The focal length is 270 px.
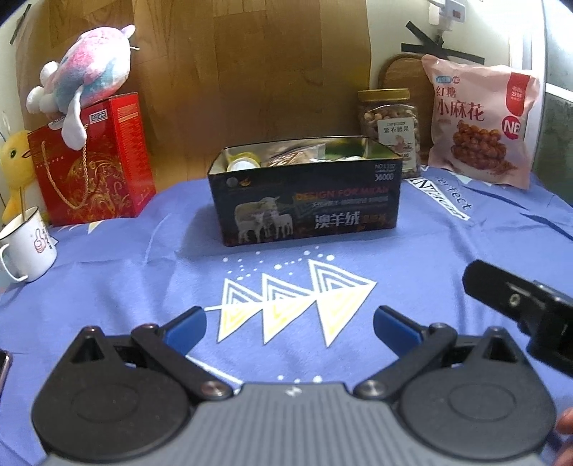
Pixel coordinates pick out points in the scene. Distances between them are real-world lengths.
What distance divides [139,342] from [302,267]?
17.7cm

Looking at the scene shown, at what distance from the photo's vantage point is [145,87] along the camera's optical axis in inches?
13.86

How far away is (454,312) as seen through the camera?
0.182m

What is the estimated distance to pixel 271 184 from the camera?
0.805 feet

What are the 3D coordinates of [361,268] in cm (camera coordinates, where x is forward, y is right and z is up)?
(23.6, 6.2, -2.1)

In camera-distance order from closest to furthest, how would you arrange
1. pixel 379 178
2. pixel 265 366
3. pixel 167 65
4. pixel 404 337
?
pixel 404 337, pixel 265 366, pixel 379 178, pixel 167 65

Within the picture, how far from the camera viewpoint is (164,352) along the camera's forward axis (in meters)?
0.073

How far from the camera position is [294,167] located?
0.239 meters

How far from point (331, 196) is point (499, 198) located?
29.6 centimetres

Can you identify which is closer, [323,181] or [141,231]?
[323,181]

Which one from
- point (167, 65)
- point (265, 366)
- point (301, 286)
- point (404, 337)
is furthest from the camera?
point (167, 65)

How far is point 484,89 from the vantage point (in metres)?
0.305

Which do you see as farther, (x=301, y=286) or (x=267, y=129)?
(x=267, y=129)

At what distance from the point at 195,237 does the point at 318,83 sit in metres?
0.324

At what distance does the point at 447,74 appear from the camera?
0.338 m

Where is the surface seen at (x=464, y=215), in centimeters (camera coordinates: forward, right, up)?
(29.3, 22.2, 3.9)

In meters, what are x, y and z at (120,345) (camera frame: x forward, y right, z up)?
(0.078, -0.064, -0.037)

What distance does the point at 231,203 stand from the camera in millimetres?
252

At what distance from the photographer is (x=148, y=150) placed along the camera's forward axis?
422mm

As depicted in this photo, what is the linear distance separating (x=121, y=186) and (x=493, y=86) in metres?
0.626

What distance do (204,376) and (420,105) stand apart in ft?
1.747

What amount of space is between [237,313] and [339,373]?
9.3cm

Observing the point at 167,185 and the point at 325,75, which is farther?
the point at 167,185
